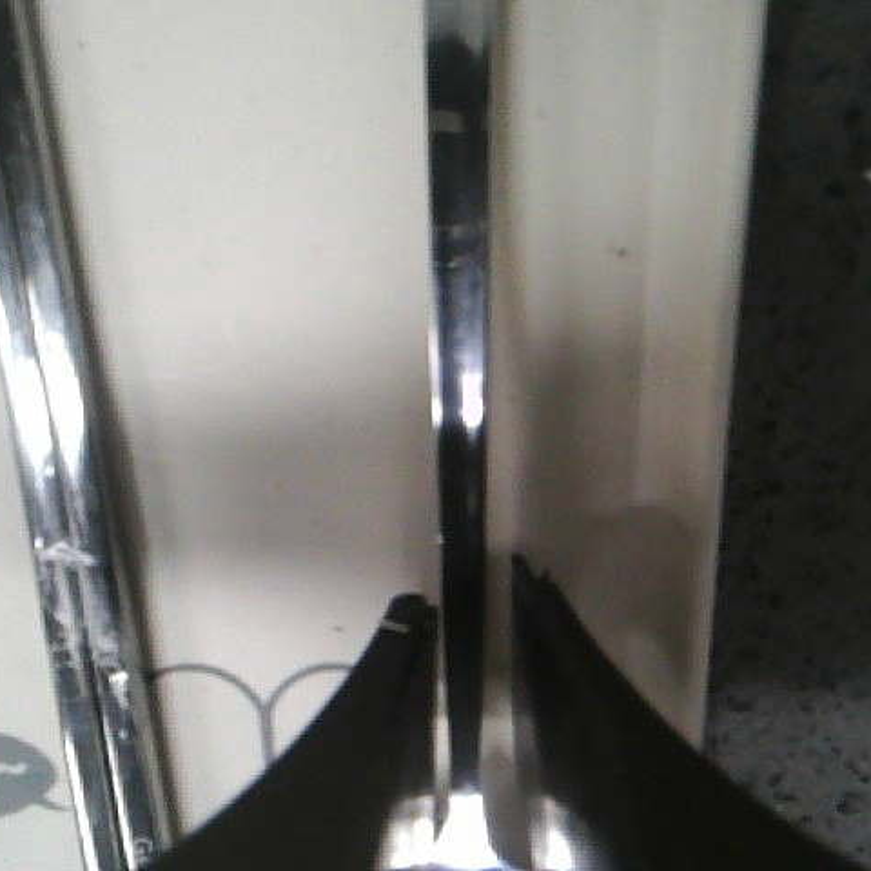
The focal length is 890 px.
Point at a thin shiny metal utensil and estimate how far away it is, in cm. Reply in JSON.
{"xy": [95, 657], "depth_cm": 13.4}
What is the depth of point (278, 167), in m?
0.111
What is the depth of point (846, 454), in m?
0.121
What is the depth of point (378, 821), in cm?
7.0
